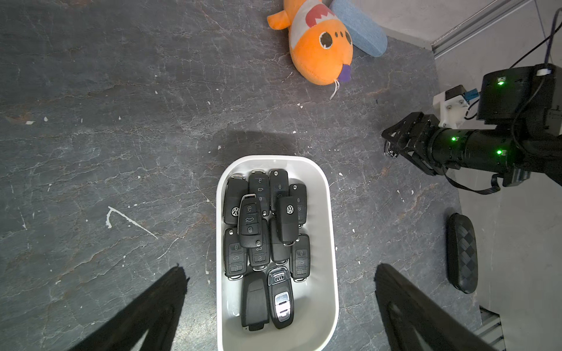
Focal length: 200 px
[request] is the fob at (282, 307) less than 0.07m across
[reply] Yep.
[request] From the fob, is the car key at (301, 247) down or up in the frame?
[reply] up
